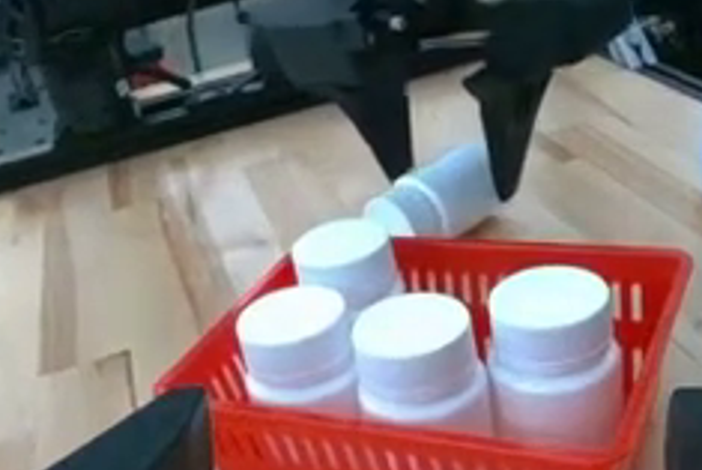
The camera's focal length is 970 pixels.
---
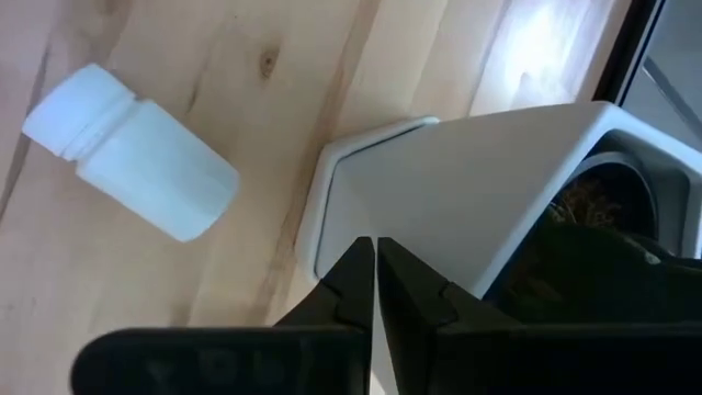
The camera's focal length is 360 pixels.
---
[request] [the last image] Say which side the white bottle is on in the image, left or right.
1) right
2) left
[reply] 2
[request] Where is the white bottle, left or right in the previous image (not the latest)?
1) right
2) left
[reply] 1
